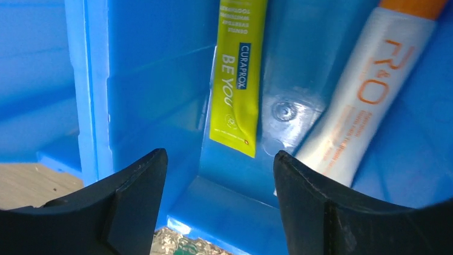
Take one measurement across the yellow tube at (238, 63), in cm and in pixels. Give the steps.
Actual size ≈ 3.0 cm
Opposite edges: (215, 61), (260, 65)
Apparent size = √((260 − 215)² + (65 − 61)²) = 45 px
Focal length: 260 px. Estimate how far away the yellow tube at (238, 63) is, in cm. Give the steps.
Depth = focal length × actual size / apparent size = 260 × 3.0 / 45 = 17.3 cm
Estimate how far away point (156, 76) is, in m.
0.14
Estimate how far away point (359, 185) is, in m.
0.18
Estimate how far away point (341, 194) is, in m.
0.08
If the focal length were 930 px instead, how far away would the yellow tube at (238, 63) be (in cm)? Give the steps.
Depth = focal length × actual size / apparent size = 930 × 3.0 / 45 = 62.0 cm
